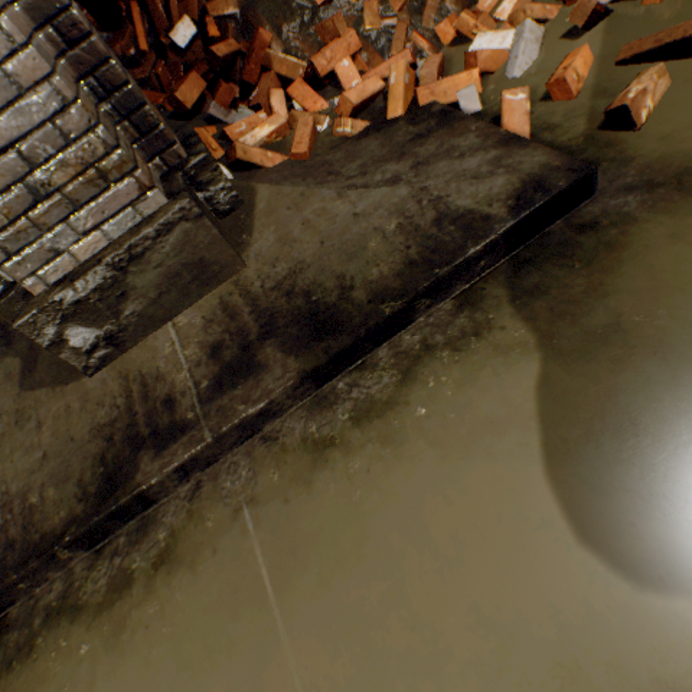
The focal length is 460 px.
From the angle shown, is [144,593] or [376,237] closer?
[144,593]

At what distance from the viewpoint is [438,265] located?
5.42ft

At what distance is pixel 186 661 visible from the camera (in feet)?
4.50

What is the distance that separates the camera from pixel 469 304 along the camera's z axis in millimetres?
1660

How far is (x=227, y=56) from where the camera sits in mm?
2806

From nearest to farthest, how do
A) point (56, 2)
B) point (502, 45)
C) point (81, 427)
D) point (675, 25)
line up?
point (56, 2), point (81, 427), point (675, 25), point (502, 45)

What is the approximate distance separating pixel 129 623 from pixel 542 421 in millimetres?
1434

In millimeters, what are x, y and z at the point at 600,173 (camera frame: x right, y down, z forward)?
(967, -662, 1749)

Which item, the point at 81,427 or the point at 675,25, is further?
the point at 675,25

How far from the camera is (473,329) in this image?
62.8 inches

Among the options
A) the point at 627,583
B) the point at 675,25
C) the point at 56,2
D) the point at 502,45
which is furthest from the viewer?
the point at 502,45

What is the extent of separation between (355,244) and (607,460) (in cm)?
116

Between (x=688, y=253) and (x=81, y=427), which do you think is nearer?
(x=688, y=253)

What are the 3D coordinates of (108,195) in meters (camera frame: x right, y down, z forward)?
(-0.91, -0.58, 1.71)

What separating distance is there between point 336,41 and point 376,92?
59 cm

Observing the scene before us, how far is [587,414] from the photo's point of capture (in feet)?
4.25

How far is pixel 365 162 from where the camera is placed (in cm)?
215

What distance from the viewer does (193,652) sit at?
1.38 metres

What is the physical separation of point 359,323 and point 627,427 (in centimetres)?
85

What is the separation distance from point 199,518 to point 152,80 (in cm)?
312

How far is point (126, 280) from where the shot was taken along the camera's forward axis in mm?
1829

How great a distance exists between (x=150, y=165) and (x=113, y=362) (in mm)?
888

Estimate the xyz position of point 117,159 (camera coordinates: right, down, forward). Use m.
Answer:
(-0.84, -0.69, 1.64)
